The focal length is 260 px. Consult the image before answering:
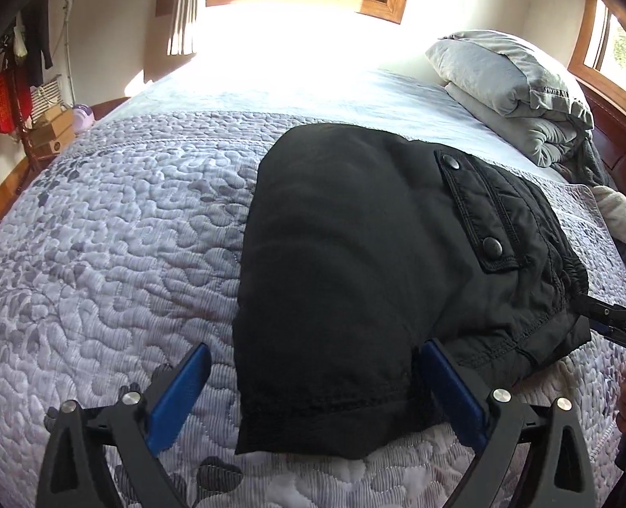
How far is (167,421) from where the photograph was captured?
6.3 cm

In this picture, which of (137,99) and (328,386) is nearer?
(328,386)

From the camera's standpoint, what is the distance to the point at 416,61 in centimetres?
107.4

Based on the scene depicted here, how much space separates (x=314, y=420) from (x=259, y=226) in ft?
0.32

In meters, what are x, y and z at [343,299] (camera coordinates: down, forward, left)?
(0.018, 0.102, -0.012)

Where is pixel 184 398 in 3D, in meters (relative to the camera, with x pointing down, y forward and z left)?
(0.053, 0.078, 0.049)

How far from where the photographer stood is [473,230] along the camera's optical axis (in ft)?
0.53

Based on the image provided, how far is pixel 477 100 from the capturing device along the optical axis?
748 millimetres

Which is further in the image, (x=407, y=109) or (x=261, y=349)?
(x=407, y=109)

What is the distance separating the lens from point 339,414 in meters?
0.08

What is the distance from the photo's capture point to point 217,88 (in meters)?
0.55

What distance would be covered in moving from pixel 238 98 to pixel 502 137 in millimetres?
888

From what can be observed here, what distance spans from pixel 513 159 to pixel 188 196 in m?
0.82

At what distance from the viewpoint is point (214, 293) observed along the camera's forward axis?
17.5 centimetres

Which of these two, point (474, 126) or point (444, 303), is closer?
point (444, 303)

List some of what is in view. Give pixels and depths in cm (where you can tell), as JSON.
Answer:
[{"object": "pillow", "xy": [511, 90]}, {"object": "quilted bed", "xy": [104, 255], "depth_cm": 17.7}, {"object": "black pants", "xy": [358, 251], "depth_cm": 11.9}, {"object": "wooden headboard", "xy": [621, 141]}]

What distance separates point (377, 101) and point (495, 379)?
72.5 cm

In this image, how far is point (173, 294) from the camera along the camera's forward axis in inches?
6.61
